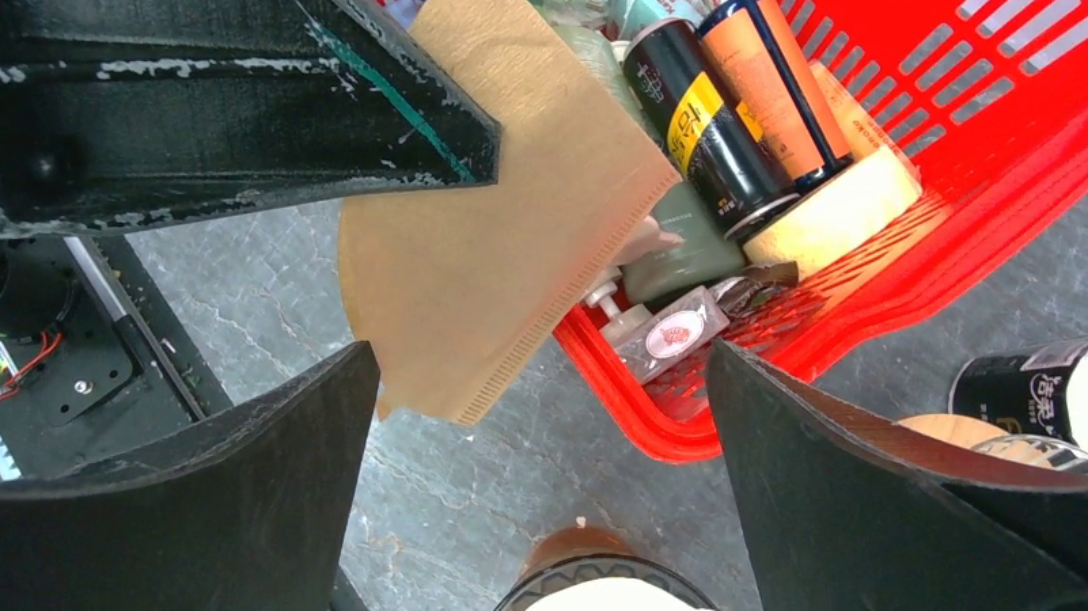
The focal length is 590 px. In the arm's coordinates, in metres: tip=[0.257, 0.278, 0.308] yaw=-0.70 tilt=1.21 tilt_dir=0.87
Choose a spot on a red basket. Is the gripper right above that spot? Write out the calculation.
Red basket: pixel (1001, 88)
Where the gripper would land: (548, 437)
Error right in the picture: about 0.271 m
Error up in the picture: about 0.187 m
Picture right, in the arm's axes = (cos(yaw), sin(yaw)) = (cos(-0.70), sin(-0.70)) = (0.765, -0.644)
Picture up, in the arm's axes = (-sin(yaw), cos(yaw)) = (0.644, 0.765)
Move = error right * picture right + error up * picture up = 0.271 * (0.765, -0.644) + 0.187 * (0.644, 0.765) = (0.328, -0.031) m
Target = tip + move = (0.257, 0.278) + (0.328, -0.031) = (0.585, 0.247) m
Distance to move = sqrt(0.328^2 + (-0.031)^2) = 0.329 m
Lined up (within 0.02 m)? 0.329 >= 0.02, so no
